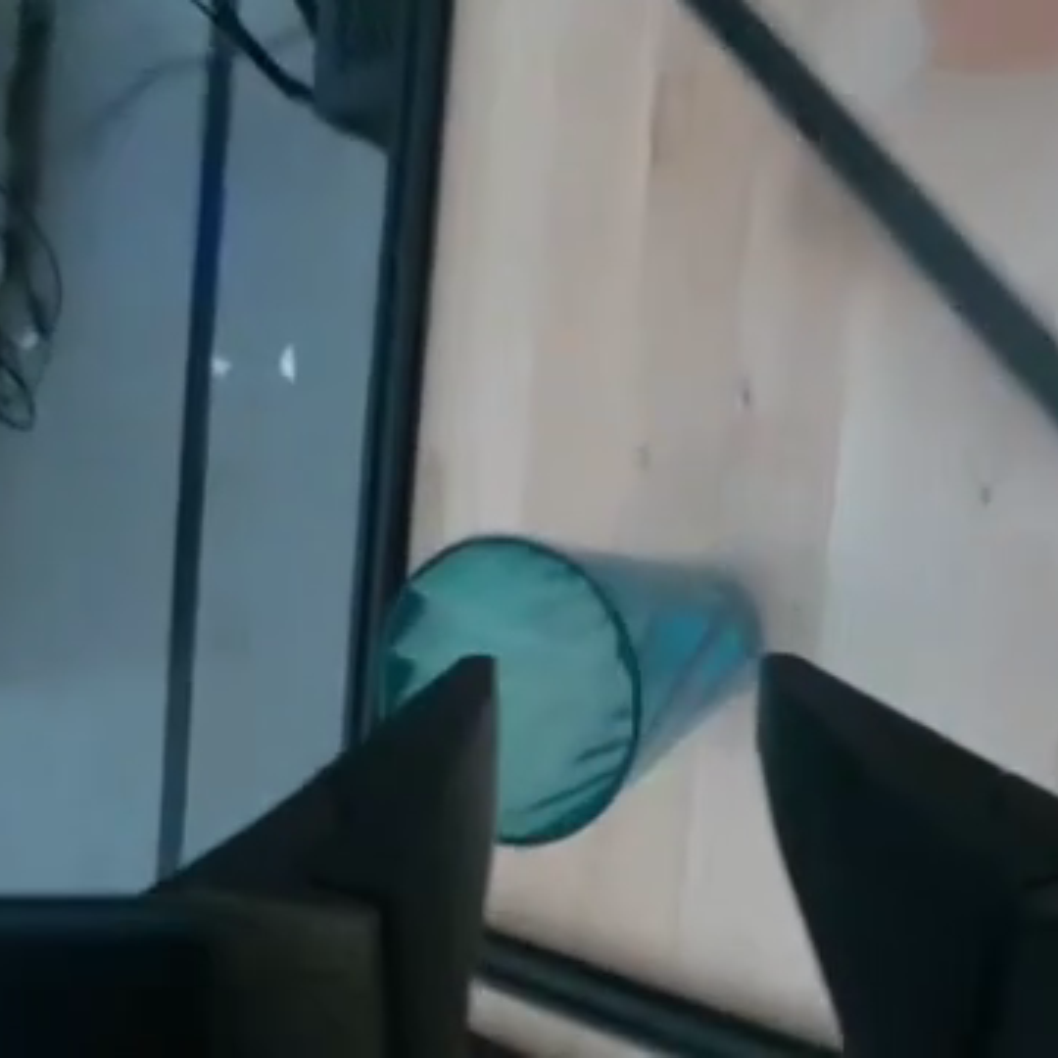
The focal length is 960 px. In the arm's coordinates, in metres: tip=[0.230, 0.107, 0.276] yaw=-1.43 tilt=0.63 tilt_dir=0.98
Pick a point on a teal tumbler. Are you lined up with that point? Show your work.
Teal tumbler: pixel (639, 636)
Where the gripper would land if lowered straight down: (935, 625)
Gap right in the picture ~ -0.063 m
Gap up in the picture ~ 0.001 m
Picture right, in the arm's axes = (cos(yaw), sin(yaw)) = (cos(-1.43), sin(-1.43)) = (0.140, -0.990)
Picture up, in the arm's axes = (-sin(yaw), cos(yaw)) = (0.990, 0.140)
Move = gap right * picture right + gap up * picture up = -0.063 * (0.140, -0.990) + 0.001 * (0.990, 0.140) = (-0.008, 0.063) m
Goal = tip + move = (0.230, 0.107) + (-0.008, 0.063) = (0.222, 0.170) m
Distance to move = sqrt((-0.008)**2 + 0.063**2) = 0.064 m
Lined up (within 0.02 m)? 0.064 >= 0.02, so no
